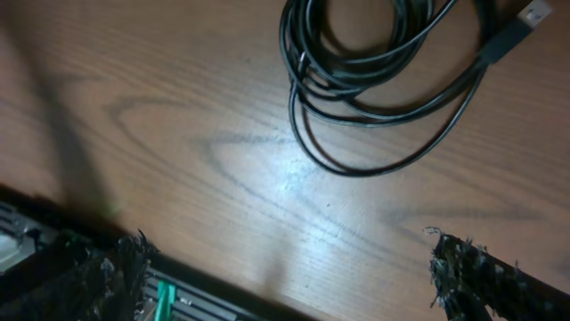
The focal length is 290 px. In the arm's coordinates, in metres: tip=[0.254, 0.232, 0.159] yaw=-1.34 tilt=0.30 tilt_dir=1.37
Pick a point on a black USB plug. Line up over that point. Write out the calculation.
Black USB plug: at (519, 28)
Going straight down, the gripper lands at: (336, 142)
Offset right in the image: about 0.109 m
Offset up in the image: about 0.086 m
Image right, in the arm's axes = (cos(yaw), sin(yaw)) = (cos(-1.34), sin(-1.34)) = (0.229, -0.973)
Image up, in the arm's axes = (-sin(yaw), cos(yaw)) = (0.973, 0.229)
Move = offset right * image right + offset up * image up = 0.109 * (0.229, -0.973) + 0.086 * (0.973, 0.229) = (0.109, -0.086) m
New position = tip + move = (0.254, 0.232) + (0.109, -0.086) = (0.363, 0.146) m
Length of the move = sqrt(0.109^2 + (-0.086)^2) = 0.139 m
Lined up to begin with (within 0.02 m)? 0.139 >= 0.02, so no
